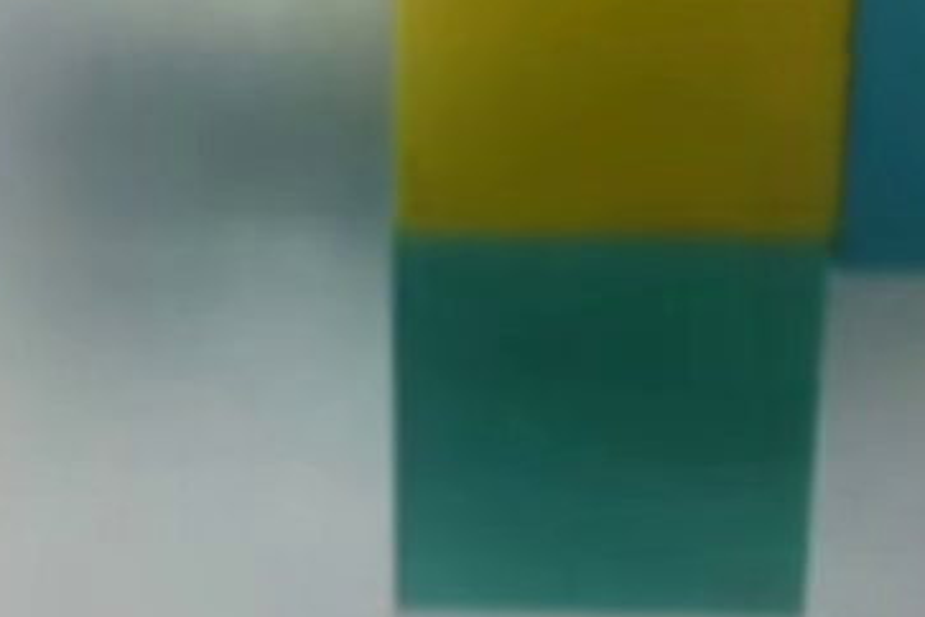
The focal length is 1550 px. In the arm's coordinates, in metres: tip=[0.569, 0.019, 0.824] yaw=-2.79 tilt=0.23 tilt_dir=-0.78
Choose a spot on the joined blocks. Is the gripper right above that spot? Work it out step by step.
Joined blocks: pixel (623, 205)
Spot straight below the gripper: (466, 461)
Offset right in the image ~ 0.013 m
Offset up in the image ~ 0.025 m
Image right, in the arm's axes = (cos(yaw), sin(yaw)) = (cos(-2.79), sin(-2.79)) = (-0.939, -0.344)
Image up, in the arm's axes = (-sin(yaw), cos(yaw)) = (0.344, -0.939)
Move = offset right * image right + offset up * image up = 0.013 * (-0.939, -0.344) + 0.025 * (0.344, -0.939) = (-0.004, -0.028) m
Target = tip + move = (0.569, 0.019) + (-0.004, -0.028) = (0.565, -0.009) m
Distance to move = sqrt((-0.004)**2 + (-0.028)**2) = 0.028 m
Lined up (within 0.02 m)? 0.028 >= 0.02, so no
